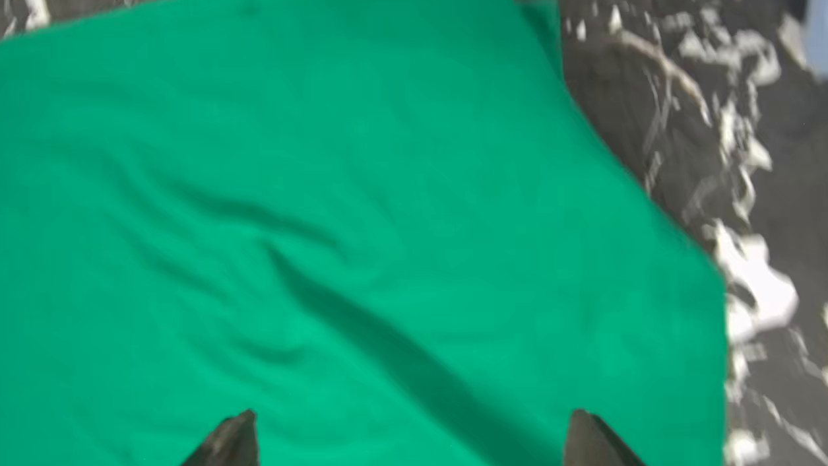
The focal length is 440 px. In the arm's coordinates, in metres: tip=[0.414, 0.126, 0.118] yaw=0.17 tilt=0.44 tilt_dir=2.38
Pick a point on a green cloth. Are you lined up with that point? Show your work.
Green cloth: pixel (279, 192)
Where the gripper would land: (477, 283)
Error right in the picture ≈ -0.096 m
Error up in the picture ≈ 0.034 m
Picture right, in the arm's axes = (cos(yaw), sin(yaw)) = (cos(0.17), sin(0.17)) = (0.986, 0.169)
Picture up, in the arm's axes = (-sin(yaw), cos(yaw)) = (-0.169, 0.986)
Move = error right × picture right + error up × picture up = -0.096 × (0.986, 0.169) + 0.034 × (-0.169, 0.986) = (-0.100, 0.017) m
Target = tip + move = (0.414, 0.126) + (-0.100, 0.017) = (0.314, 0.143) m
Length of the move = √((-0.100)² + 0.017²) = 0.101 m
Lined up (within 0.02 m)? 0.101 ≥ 0.02, so no
